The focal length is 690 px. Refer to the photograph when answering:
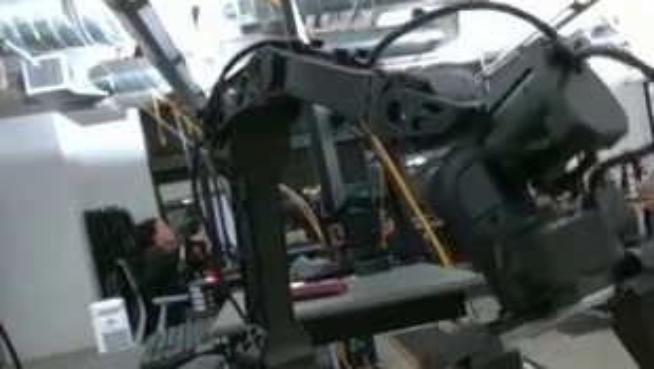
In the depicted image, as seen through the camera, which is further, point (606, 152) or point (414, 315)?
point (414, 315)

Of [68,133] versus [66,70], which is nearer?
[66,70]

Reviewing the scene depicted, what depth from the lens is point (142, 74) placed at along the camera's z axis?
5.083 m

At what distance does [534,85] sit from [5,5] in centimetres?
432.4

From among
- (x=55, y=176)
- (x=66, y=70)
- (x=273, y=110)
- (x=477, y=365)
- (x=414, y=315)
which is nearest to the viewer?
(x=477, y=365)

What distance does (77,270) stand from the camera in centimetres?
530.5

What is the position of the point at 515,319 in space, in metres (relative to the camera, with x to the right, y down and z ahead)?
(0.119, 0.084, 0.413)

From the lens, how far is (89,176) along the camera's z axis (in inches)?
212.84

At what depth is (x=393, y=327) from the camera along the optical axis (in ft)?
3.537

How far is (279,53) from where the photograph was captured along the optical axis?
2.010 feet

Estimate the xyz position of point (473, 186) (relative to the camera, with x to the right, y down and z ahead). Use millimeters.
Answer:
(97, 2, 442)

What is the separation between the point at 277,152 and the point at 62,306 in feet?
16.617

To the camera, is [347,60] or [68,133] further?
[68,133]

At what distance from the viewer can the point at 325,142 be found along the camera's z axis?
3.716 ft

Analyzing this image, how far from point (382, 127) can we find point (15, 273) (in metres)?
5.394

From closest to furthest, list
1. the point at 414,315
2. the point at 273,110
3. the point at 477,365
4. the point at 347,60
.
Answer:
the point at 477,365
the point at 347,60
the point at 273,110
the point at 414,315

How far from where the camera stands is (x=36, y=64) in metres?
4.813

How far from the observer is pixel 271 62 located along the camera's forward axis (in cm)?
62.1

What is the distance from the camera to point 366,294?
1.155 meters

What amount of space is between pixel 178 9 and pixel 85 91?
121.6 cm

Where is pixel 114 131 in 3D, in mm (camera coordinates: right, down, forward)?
(-1584, -381, 5445)

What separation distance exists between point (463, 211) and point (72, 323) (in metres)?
5.304

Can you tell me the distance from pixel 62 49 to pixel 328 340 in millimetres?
3895
